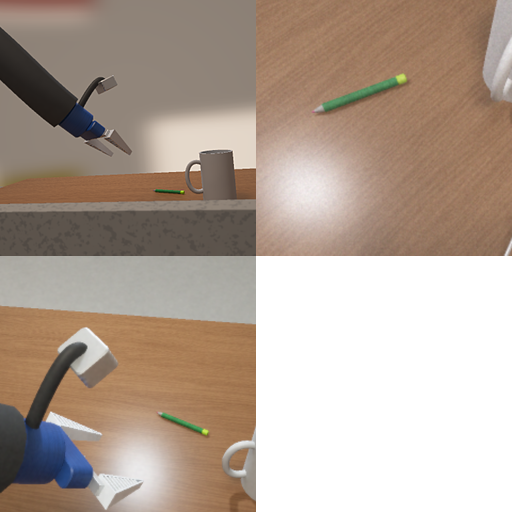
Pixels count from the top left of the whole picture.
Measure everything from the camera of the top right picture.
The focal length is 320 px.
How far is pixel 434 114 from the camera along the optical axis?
308mm

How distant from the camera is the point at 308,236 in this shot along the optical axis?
27.1 centimetres

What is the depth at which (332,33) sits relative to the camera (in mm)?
375

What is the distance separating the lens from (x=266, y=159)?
0.311m
